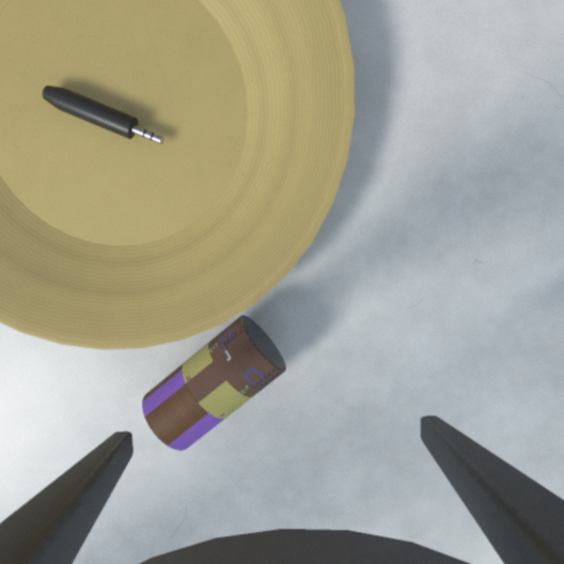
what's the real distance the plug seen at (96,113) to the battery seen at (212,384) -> About 5.0 inches.
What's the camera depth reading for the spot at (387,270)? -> About 8.2 inches.
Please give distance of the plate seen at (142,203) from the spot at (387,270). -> About 4.8 inches.
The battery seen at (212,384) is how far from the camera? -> About 7.3 inches.
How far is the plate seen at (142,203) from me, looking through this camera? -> About 7.9 inches.
